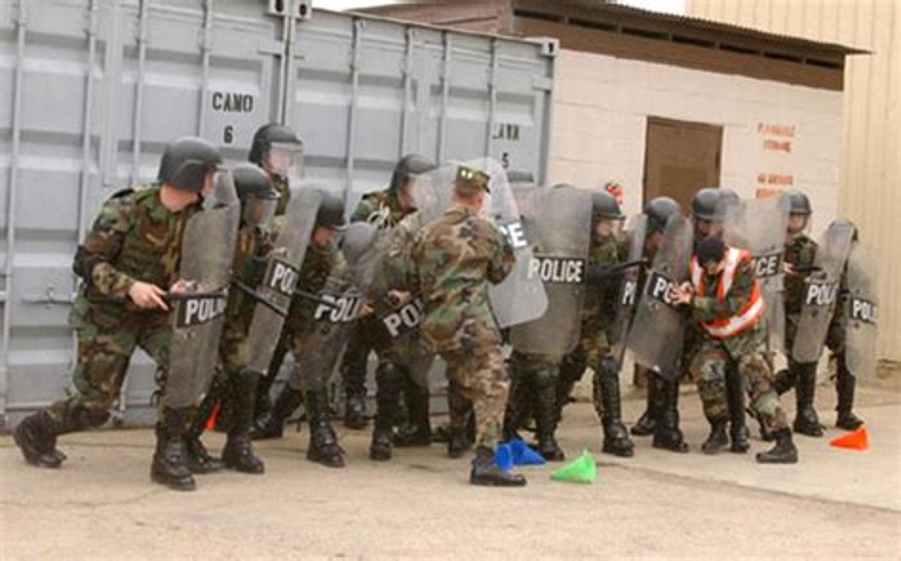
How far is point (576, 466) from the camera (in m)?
8.172
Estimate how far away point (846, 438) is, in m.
10.203
